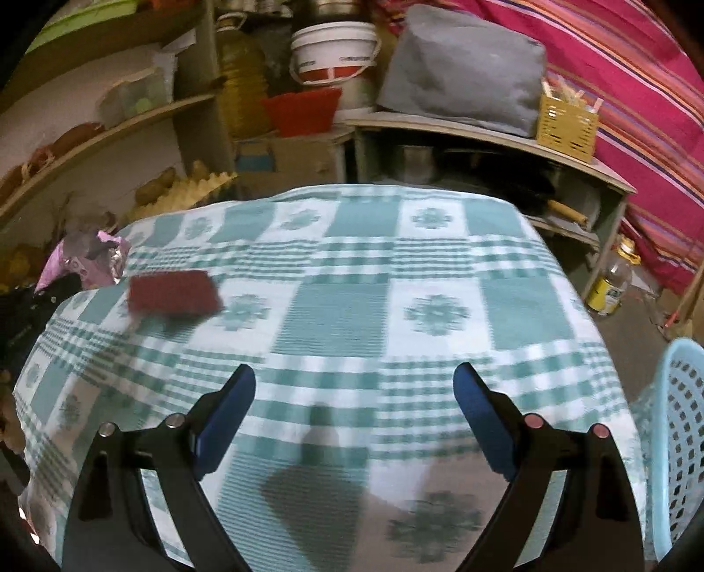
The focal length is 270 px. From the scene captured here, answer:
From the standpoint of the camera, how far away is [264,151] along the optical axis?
25.14 inches

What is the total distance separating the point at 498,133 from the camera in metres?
0.522

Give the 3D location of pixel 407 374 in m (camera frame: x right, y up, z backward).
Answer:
(0.035, -0.055, -0.168)

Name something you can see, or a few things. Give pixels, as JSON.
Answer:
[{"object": "light blue perforated basket", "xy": [678, 440]}, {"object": "yellow-labelled bottle", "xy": [614, 282]}, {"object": "block", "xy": [174, 293]}]

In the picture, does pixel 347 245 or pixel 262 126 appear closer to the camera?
pixel 347 245

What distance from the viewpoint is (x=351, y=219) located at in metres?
0.318

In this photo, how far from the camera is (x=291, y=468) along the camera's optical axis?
125mm

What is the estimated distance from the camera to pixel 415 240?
0.924 ft

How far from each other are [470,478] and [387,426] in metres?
0.059

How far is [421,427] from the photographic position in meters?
0.139

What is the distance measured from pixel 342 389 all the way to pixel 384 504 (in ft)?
0.255

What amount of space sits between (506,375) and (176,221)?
46.6 cm

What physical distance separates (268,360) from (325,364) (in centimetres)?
4.2

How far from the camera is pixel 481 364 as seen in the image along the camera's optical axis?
0.166 m

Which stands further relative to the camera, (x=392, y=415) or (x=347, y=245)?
(x=347, y=245)

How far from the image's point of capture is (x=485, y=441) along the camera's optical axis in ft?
0.250

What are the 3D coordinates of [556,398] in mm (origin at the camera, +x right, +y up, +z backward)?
(138, -75, -134)

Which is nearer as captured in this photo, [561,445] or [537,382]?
[561,445]
